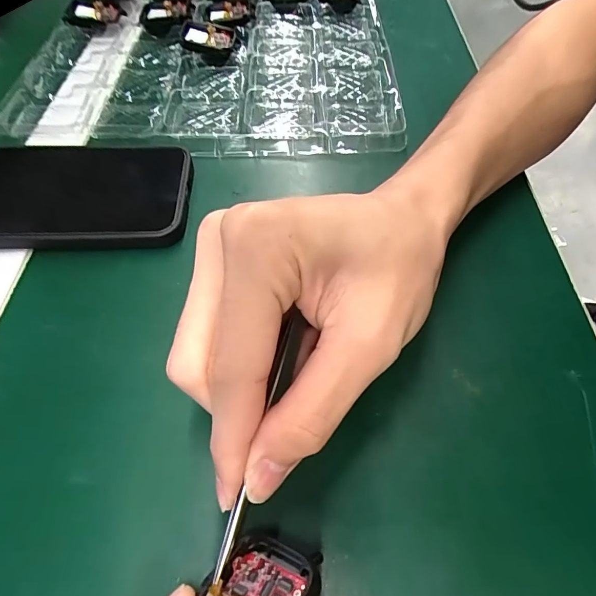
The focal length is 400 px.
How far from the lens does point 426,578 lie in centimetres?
14.0

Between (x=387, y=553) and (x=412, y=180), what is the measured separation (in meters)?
0.153

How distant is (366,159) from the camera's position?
0.887ft

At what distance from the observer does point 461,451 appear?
16.8cm

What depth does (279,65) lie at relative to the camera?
33.7 cm

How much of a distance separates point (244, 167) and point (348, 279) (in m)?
0.162

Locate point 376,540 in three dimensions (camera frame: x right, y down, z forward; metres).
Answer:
(0.030, 0.092, 0.149)

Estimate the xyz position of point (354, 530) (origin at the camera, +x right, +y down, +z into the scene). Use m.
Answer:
(0.022, 0.090, 0.151)

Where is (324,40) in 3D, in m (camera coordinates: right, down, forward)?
(0.025, -0.232, 0.361)

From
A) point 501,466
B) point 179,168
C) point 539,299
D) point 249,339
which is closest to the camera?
point 249,339

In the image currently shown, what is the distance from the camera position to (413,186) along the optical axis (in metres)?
0.174

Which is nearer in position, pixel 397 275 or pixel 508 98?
pixel 397 275

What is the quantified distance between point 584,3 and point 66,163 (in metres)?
0.363

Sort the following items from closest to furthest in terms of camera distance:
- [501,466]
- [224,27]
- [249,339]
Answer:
[249,339], [501,466], [224,27]

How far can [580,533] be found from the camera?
14.8cm

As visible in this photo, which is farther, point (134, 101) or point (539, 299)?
point (134, 101)

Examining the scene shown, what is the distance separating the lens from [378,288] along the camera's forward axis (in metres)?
0.138

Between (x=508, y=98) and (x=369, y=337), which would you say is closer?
(x=369, y=337)

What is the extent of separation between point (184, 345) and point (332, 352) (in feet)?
0.166

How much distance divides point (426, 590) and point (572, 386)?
11.2 cm

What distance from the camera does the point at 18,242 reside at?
22.4 cm

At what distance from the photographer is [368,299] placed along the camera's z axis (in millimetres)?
137

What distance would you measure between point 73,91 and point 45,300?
0.182 metres
